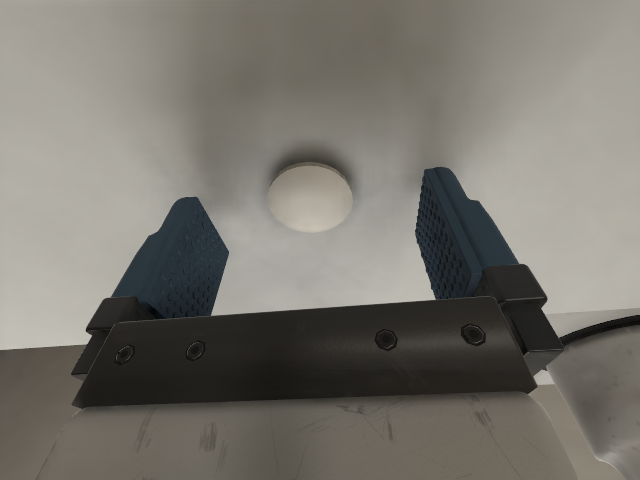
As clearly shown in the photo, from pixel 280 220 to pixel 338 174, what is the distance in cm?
4.0

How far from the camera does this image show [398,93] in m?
0.111

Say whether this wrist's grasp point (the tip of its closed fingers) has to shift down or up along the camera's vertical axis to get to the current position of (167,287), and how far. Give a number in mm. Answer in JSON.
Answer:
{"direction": "down", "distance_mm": 27}

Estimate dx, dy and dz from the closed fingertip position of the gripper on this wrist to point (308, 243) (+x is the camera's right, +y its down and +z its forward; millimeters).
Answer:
(-4, 13, 43)

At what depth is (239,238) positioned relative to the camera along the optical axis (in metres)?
0.171

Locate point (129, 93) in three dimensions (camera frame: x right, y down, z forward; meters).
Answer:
(-0.075, -0.057, 0.111)

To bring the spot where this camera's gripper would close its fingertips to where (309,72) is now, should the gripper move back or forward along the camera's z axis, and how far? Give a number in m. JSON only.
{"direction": "back", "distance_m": 0.025}

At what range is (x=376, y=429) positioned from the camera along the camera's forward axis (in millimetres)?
49

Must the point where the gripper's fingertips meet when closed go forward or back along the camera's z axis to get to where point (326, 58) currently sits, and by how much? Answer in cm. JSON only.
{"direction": "back", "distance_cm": 2.9}

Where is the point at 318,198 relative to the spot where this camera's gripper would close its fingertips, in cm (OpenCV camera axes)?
(0.2, -0.9, 0.3)

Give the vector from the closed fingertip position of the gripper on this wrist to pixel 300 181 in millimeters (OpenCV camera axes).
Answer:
(-6, -15, -3)

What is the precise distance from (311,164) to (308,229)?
3.7cm

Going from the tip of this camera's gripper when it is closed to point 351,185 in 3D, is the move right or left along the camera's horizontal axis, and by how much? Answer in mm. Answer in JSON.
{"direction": "right", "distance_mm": 19}

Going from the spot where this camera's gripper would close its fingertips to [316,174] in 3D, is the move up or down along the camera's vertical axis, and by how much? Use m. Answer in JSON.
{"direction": "up", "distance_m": 0.018}

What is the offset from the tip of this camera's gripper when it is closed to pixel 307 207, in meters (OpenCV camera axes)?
(-0.003, -0.005, 0.007)

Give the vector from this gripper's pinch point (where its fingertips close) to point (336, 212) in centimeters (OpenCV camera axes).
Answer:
(1.1, -0.3, 1.0)

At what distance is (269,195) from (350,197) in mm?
39

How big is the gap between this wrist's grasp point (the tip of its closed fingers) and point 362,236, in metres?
0.049

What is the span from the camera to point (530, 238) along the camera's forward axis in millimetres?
171

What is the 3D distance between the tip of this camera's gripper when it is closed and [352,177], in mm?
29
